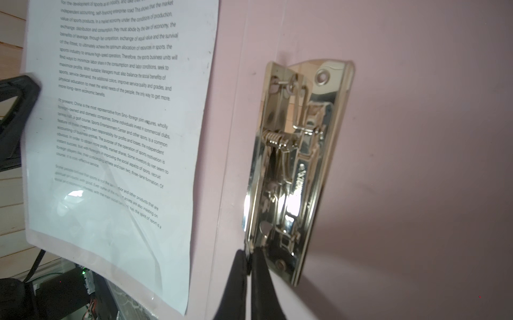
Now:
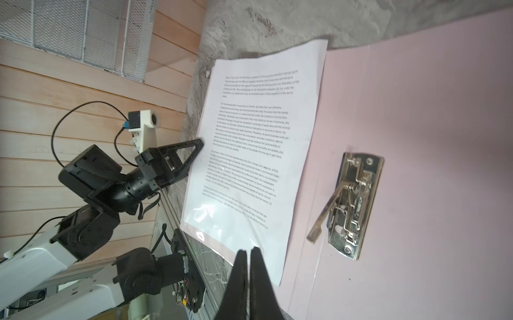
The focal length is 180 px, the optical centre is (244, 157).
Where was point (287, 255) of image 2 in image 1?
[190, 271]
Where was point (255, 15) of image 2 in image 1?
out of view
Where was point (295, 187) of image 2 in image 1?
[193, 153]
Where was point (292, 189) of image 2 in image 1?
[190, 157]
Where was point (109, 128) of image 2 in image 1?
out of view
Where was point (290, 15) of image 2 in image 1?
out of view
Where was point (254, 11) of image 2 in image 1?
out of view
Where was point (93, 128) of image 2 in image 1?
out of view
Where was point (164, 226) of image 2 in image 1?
hidden
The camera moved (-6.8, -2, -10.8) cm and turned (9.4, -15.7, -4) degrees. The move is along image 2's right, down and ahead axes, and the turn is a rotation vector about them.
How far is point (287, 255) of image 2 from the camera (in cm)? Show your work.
Match in image 1: (190, 271)
Lens distortion: small, but non-square pixels can throw off triangulation
Depth ≈ 23.6 cm
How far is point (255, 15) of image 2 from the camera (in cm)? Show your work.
Match in image 1: out of view, so can't triangulate
Depth ≈ 33.3 cm
